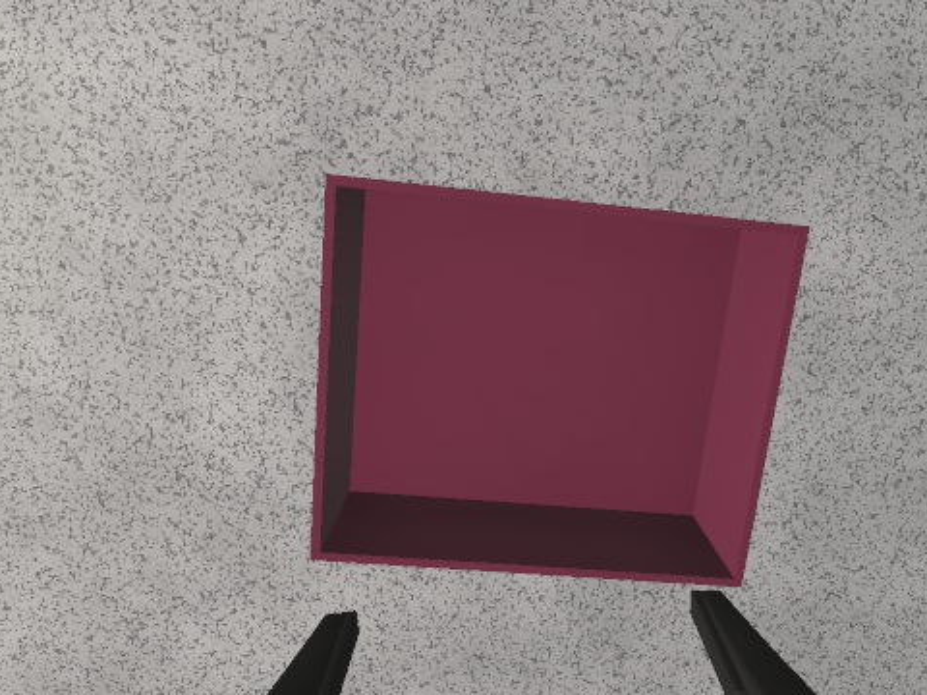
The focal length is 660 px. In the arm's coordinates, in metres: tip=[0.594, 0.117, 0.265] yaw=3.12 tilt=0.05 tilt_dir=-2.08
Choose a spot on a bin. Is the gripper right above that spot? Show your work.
Bin: pixel (545, 383)
Where the gripper would land: (503, 369)
Error right in the image ≈ 0.018 m
Error up in the image ≈ -0.008 m
Image right, in the arm's axes = (cos(yaw), sin(yaw)) = (cos(3.12), sin(3.12)) = (-1.000, 0.022)
Image up, in the arm's axes = (-sin(yaw), cos(yaw)) = (-0.022, -1.000)
Move = error right × image right + error up × image up = 0.018 × (-1.000, 0.022) + (-0.008) × (-0.022, -1.000) = (-0.018, 0.008) m
Goal = tip + move = (0.594, 0.117) + (-0.018, 0.008) = (0.576, 0.125) m
Length of the move = √((-0.018)² + 0.008²) = 0.01970 m
Lined up (within 0.02 m)? 0.01970 < 0.02, so yes
